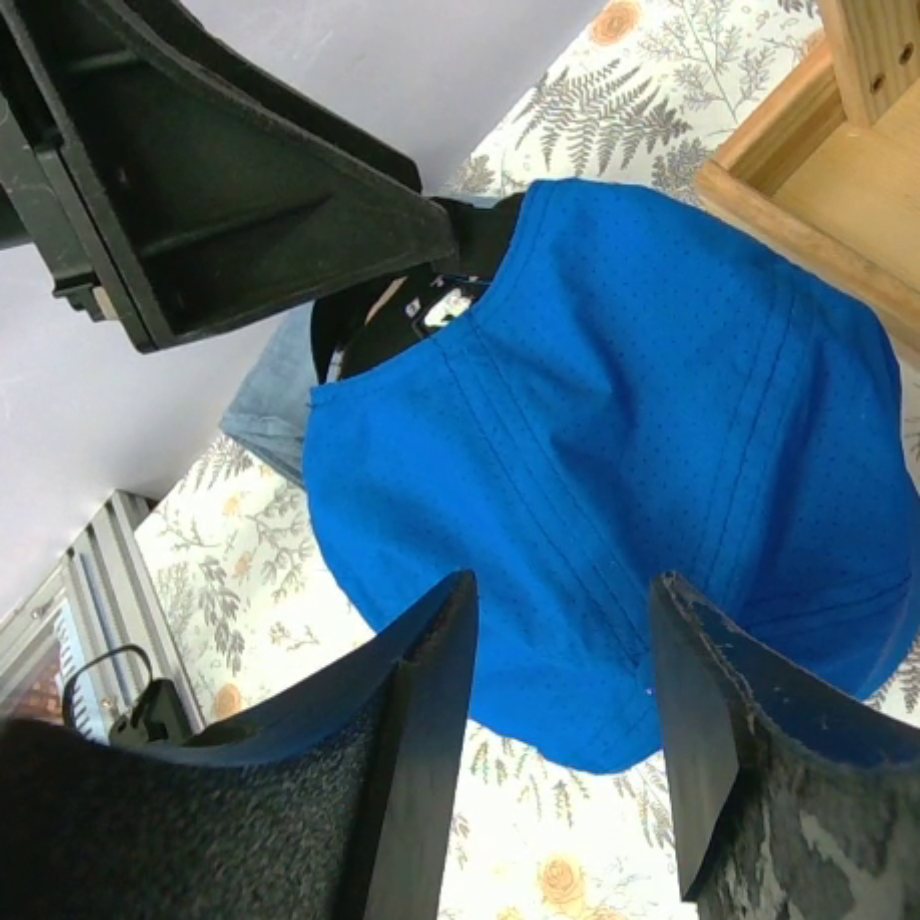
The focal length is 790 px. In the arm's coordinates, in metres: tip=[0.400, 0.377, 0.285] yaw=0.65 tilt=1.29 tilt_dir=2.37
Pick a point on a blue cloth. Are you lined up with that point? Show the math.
Blue cloth: at (654, 401)
Spot straight below the gripper: (830, 715)
Error right in the picture ≈ 0.005 m (measured parallel to the ground, though from here the point appears left of the landing spot)
Error up in the picture ≈ 0.059 m
Picture right, in the arm's axes = (cos(yaw), sin(yaw)) = (cos(0.65), sin(0.65)) = (0.796, 0.605)
Picture up, in the arm's axes = (-sin(yaw), cos(yaw)) = (-0.605, 0.796)
Move = error right × picture right + error up × picture up = 0.005 × (0.796, 0.605) + 0.059 × (-0.605, 0.796) = (-0.032, 0.050) m
Target = tip + move = (0.400, 0.377) + (-0.032, 0.050) = (0.368, 0.427) m
Length of the move = √((-0.032)² + 0.050²) = 0.059 m
Lined up (within 0.02 m)? 0.059 ≥ 0.02, so no
